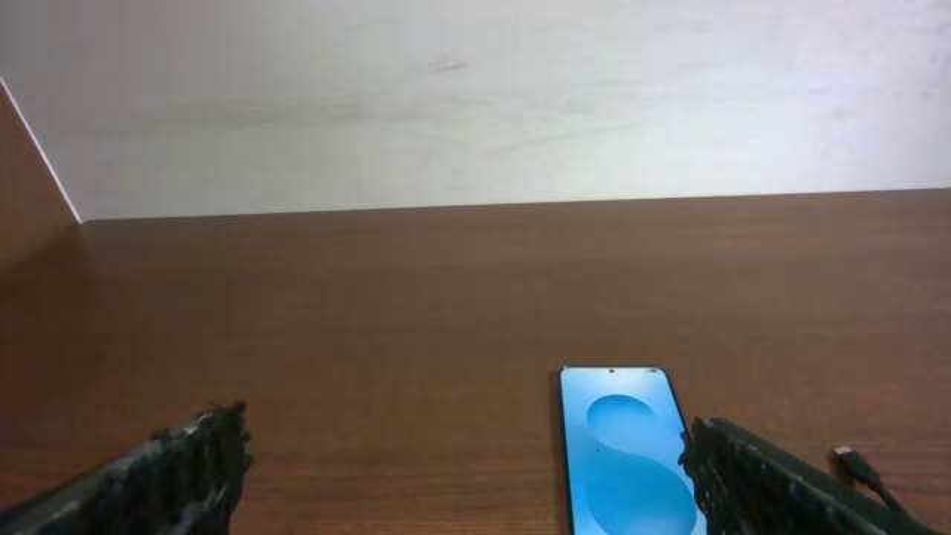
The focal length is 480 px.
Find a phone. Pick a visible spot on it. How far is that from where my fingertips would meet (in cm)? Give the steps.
Where the fingertips would meet: at (471, 439), depth ≈ 9.5 cm
Phone: at (629, 482), depth ≈ 26.6 cm
Ahead = object depth - fingertip depth = 26.6 - 9.5 = 17.1 cm
Right of the fingertips ≈ 8.6 cm
Down from the fingertips ≈ 8.5 cm
Distance = √(ahead² + right² + down²) = √(17.1² + 8.6² + 8.5²) = 20.9 cm
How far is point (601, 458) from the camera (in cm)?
28.0
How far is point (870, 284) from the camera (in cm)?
42.8
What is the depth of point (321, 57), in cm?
54.0
